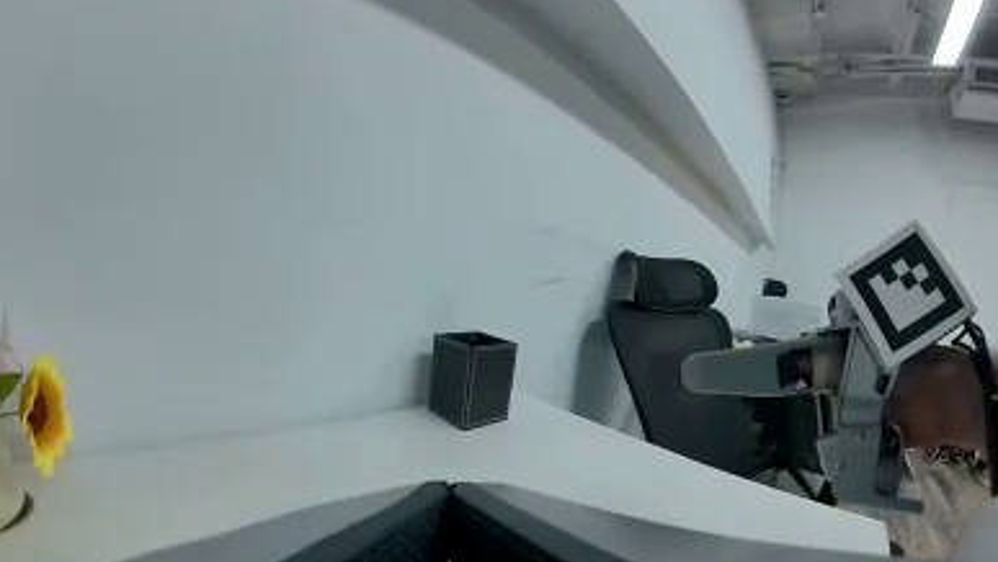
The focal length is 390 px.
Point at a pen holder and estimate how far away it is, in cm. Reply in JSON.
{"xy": [473, 380], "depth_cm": 50.5}
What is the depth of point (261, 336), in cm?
42.5
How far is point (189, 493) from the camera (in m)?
0.296
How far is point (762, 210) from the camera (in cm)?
222.1
